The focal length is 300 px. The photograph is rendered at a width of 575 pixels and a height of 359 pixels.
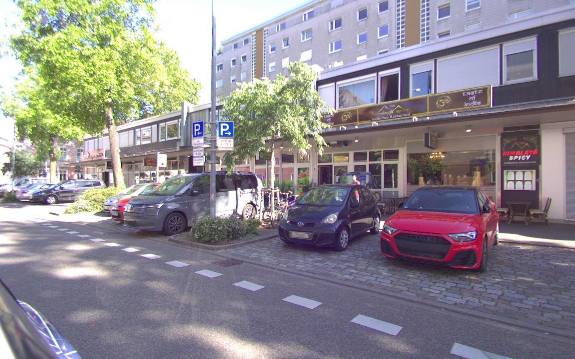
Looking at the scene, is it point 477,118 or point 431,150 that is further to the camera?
point 431,150

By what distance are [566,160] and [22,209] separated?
2700 centimetres

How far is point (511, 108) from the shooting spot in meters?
10.9

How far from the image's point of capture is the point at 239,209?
10889 millimetres

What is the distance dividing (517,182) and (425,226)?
8149mm

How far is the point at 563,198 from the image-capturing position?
10007 mm

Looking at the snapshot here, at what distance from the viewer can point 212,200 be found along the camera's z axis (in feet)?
32.6

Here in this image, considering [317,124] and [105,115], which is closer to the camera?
[317,124]

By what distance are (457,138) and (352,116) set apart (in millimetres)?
4244

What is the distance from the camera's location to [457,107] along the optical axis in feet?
33.6

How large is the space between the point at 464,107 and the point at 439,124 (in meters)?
1.00

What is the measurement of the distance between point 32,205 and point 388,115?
2415 cm

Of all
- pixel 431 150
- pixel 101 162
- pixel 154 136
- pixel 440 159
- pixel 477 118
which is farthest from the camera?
pixel 101 162

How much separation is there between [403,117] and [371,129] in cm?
127

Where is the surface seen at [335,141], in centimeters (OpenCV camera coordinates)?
(263, -182, 1501)

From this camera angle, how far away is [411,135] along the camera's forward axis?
516 inches

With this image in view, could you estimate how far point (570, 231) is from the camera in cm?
828

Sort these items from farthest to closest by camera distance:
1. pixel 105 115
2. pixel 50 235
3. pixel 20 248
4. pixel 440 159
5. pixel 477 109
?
1. pixel 105 115
2. pixel 440 159
3. pixel 477 109
4. pixel 50 235
5. pixel 20 248

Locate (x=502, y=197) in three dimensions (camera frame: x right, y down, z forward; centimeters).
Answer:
(814, 69, 1105)

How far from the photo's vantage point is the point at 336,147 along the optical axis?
604 inches

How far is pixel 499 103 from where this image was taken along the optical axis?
11.1m

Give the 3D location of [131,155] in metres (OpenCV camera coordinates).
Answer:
(-15.31, -2.27, 30.09)

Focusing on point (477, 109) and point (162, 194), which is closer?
point (162, 194)
